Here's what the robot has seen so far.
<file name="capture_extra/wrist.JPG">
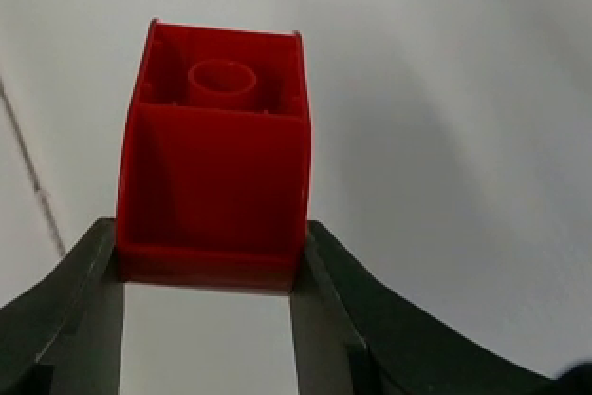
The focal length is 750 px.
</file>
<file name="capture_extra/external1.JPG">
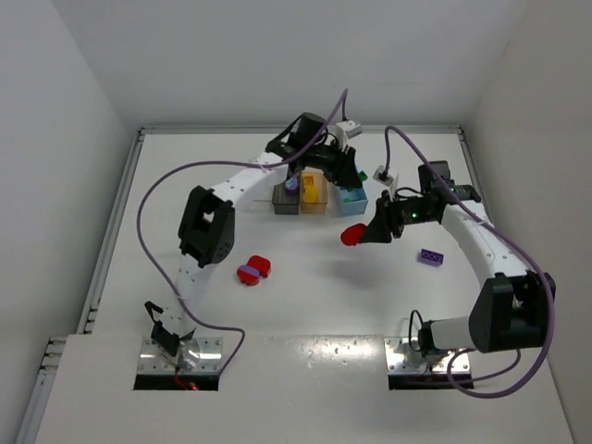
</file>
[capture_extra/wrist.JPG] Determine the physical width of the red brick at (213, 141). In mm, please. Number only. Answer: 32
